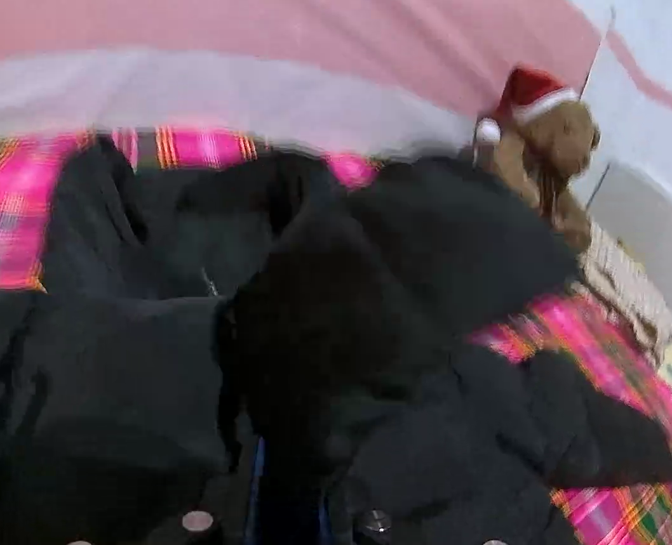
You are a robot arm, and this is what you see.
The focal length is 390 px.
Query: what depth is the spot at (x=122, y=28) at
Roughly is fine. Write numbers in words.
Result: forty-eight centimetres
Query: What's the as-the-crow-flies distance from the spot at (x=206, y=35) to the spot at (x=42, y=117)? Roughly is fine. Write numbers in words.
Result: thirty-one centimetres
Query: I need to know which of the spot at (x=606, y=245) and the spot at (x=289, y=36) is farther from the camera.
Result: the spot at (x=606, y=245)
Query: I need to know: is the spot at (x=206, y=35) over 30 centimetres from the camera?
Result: yes
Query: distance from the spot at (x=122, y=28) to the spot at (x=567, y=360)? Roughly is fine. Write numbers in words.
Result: seventy-eight centimetres
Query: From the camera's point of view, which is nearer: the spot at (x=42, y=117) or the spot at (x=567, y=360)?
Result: the spot at (x=567, y=360)
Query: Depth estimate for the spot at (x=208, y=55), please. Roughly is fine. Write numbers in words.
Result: fifty-seven centimetres
